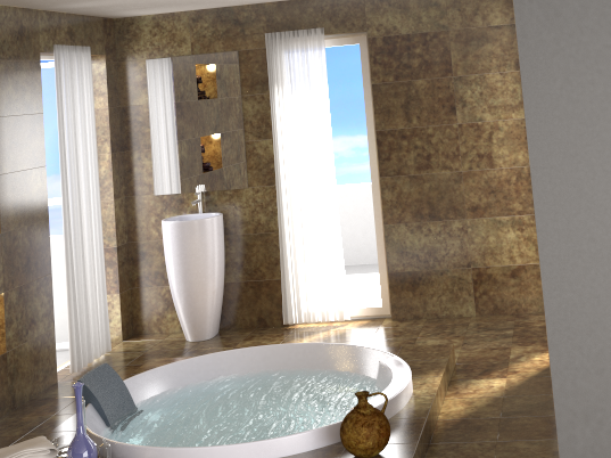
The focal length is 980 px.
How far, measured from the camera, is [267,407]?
5813 millimetres

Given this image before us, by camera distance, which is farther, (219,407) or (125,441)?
(219,407)

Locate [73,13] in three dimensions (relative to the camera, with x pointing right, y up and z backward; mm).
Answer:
(-1722, 1573, -7281)

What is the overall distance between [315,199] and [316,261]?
460mm

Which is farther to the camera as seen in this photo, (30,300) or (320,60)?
(320,60)

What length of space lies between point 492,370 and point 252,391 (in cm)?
144

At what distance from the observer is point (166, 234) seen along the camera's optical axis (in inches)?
303

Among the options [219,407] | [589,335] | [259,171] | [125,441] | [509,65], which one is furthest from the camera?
[259,171]

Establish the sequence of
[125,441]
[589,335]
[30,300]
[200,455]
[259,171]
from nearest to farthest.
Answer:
1. [589,335]
2. [200,455]
3. [125,441]
4. [30,300]
5. [259,171]

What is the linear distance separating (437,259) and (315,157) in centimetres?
120

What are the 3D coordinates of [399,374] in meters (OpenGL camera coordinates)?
(0.52, -0.76, -5.66)

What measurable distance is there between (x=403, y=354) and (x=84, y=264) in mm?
2454

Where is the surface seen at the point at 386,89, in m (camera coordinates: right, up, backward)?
(0.61, 1.04, -7.52)

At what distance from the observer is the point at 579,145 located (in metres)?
3.55

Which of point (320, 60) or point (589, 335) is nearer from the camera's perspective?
point (589, 335)

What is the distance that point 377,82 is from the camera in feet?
24.7

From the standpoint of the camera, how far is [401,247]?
7.68m

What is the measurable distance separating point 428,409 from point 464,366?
1.17 meters

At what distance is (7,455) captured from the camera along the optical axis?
5019mm

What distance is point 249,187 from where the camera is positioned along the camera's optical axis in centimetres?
791

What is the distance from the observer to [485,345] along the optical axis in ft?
22.3

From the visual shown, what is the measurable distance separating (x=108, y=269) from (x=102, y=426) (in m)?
2.47

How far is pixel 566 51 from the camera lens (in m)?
3.51
